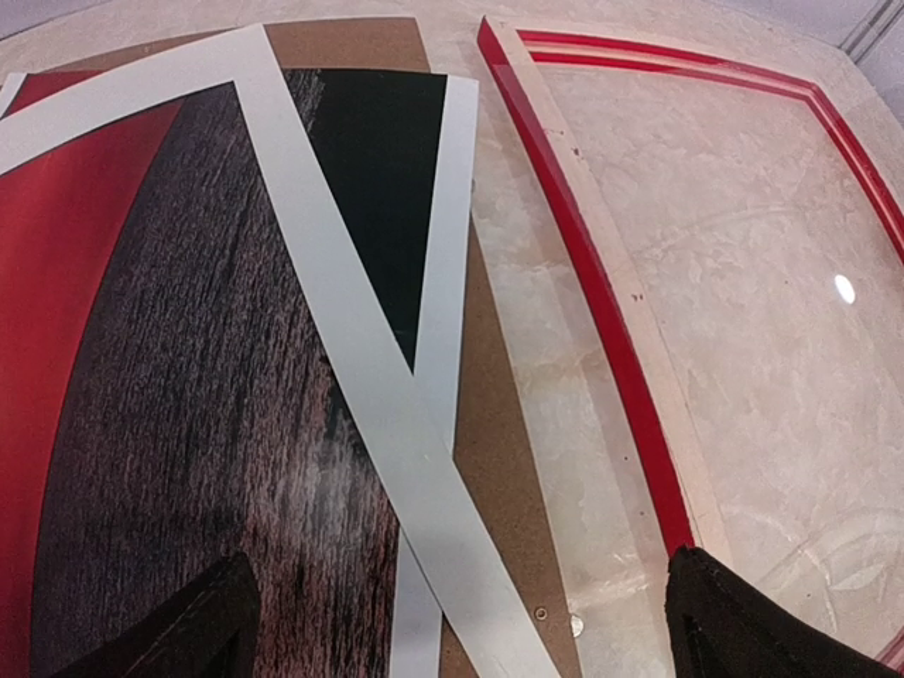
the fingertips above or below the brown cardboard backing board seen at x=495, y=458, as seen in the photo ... Below
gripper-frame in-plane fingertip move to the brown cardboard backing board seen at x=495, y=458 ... Right by 1.4cm, down by 2.6cm
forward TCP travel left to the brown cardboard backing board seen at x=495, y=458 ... 7.4cm
